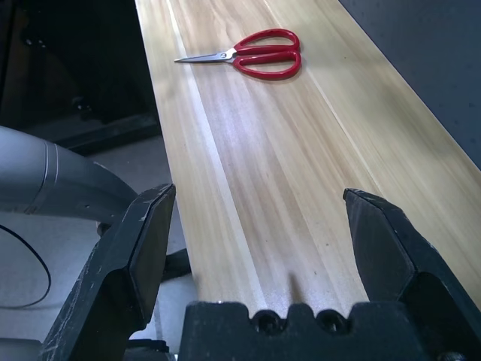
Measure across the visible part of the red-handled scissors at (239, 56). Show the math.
True span: about 16.3 cm
Endpoints: (175, 61), (298, 52)
Apparent span = sqrt((298 - 175)^2 + (61 - 52)^2) = 123 px
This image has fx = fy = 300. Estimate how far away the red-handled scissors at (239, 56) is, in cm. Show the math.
Depth = focal length * true span / apparent span = 300 * 16.3 / 123 = 39.8 cm
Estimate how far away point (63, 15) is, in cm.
80.7
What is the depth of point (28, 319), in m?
0.88
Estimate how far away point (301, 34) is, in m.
0.42
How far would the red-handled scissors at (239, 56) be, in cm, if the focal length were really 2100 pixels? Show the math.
Depth = focal length * true span / apparent span = 2100 * 16.3 / 123 = 278.3 cm
